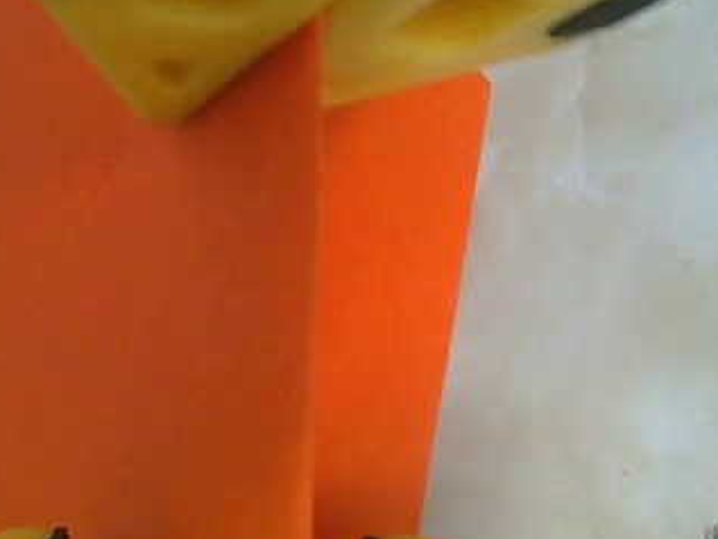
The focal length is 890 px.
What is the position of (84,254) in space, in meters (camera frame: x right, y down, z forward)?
(-0.033, -0.002, 0.103)

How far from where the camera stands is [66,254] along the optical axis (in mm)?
106

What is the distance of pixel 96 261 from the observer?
0.101m

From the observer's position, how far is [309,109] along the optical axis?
7.6 cm

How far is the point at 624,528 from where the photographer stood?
11.4 centimetres

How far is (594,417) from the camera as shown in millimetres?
118

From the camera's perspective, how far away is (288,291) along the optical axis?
0.271 ft

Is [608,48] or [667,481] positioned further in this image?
[608,48]

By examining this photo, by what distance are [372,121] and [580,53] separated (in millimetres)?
34

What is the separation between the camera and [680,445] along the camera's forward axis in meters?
0.118

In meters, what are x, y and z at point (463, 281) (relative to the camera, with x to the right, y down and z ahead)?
(0.014, 0.002, 0.124)

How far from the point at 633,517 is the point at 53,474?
0.230ft

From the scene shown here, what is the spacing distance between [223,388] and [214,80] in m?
0.031

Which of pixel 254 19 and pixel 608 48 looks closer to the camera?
pixel 254 19

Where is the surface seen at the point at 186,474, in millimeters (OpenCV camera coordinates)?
(-18, 21, 92)

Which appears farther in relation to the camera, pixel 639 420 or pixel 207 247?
pixel 639 420

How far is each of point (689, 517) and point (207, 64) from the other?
0.081 metres

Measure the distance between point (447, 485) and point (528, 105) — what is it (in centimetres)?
5.6

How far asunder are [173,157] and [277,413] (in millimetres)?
28

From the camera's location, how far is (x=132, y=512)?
97 millimetres

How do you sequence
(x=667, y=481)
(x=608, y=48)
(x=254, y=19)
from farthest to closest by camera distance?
(x=608, y=48) → (x=667, y=481) → (x=254, y=19)

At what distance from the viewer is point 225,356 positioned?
8.8 cm

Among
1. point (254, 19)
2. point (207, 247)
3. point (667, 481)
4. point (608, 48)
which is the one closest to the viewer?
point (254, 19)
